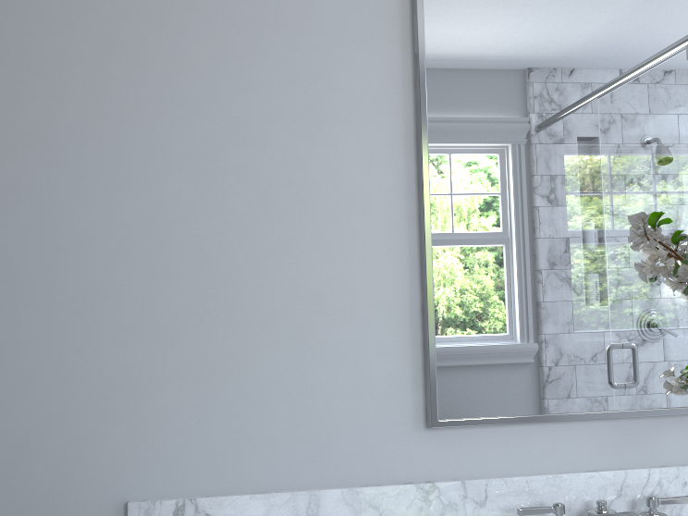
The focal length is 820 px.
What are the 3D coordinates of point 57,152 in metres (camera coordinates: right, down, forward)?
(-0.58, -0.22, 1.69)

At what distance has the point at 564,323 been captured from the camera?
5.83 feet

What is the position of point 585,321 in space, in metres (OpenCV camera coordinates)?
(0.53, 0.14, 1.78)

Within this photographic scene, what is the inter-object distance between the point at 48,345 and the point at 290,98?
2.32ft

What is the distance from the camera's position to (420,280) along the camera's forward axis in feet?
5.80

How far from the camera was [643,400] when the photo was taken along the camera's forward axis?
1.79m

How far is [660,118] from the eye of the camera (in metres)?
1.83

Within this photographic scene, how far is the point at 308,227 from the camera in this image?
174 centimetres

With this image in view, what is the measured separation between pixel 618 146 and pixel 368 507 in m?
0.96

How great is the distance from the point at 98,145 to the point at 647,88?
47.8 inches

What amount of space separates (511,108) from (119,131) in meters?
0.84

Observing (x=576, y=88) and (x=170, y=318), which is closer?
(x=170, y=318)

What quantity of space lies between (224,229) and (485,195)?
0.57 metres

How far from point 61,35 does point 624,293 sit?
1.32 metres

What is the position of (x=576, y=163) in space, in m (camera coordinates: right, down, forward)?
(0.52, -0.21, 1.80)

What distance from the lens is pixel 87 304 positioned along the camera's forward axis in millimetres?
1679

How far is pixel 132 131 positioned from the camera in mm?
1709

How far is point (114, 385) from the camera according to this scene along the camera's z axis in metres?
1.68

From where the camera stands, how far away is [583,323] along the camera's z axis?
1782 mm
